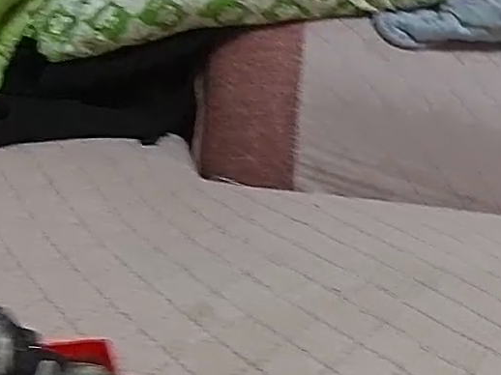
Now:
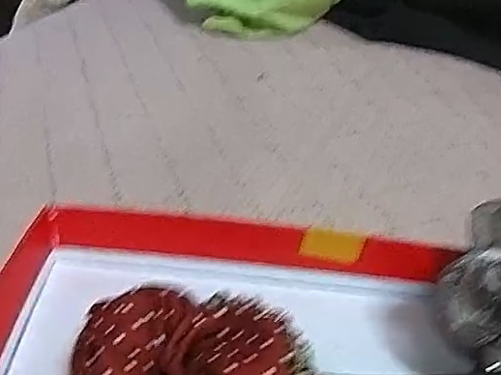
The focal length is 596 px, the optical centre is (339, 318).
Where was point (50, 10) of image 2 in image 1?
out of view
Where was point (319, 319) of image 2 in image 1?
out of view
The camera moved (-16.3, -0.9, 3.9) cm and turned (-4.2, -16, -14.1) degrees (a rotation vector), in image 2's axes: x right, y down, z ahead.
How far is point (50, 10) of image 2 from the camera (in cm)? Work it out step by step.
Same point in image 1: out of view, so can't triangulate
Estimated depth ≈ 56.3 cm
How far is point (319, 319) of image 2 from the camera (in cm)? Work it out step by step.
Same point in image 1: out of view, so can't triangulate
Estimated depth ≈ 24.4 cm
